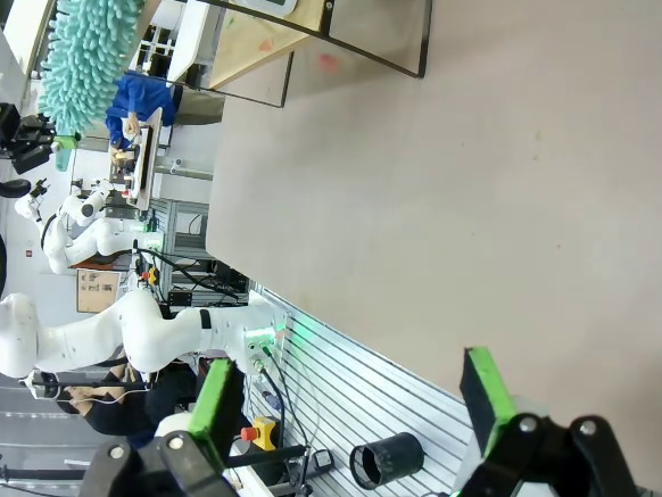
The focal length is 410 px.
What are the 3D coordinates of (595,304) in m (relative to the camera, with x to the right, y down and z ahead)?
(0.231, 0.049, 0.303)

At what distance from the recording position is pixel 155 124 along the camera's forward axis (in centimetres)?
212.2

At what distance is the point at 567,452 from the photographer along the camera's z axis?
8.7cm

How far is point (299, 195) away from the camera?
734 millimetres

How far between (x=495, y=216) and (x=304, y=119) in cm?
45.5

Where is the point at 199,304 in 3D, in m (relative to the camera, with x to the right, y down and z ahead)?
(-0.835, 0.354, 2.492)

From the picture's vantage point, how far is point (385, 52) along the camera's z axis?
55.6 centimetres

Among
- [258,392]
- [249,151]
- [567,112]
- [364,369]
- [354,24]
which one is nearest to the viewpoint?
[567,112]

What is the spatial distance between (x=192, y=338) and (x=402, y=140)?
2.333ft

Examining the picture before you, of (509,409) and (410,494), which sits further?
(410,494)

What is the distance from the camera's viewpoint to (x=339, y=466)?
2.676 ft

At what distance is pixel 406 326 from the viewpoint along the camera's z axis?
1.636ft

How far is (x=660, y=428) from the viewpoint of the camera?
23.4 centimetres

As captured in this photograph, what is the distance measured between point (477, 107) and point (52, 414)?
4.83m

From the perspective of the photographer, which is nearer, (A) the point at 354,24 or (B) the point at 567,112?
(B) the point at 567,112

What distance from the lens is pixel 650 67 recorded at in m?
0.25

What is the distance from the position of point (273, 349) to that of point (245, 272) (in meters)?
0.25

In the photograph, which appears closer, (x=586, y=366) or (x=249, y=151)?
(x=586, y=366)

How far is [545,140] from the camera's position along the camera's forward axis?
1.153 feet

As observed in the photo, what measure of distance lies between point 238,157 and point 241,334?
45.4cm

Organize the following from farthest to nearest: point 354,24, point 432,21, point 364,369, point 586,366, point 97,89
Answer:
1. point 364,369
2. point 354,24
3. point 432,21
4. point 97,89
5. point 586,366

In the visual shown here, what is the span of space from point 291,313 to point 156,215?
1867 mm

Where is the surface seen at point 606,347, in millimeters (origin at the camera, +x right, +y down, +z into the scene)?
(239, 86, 290)
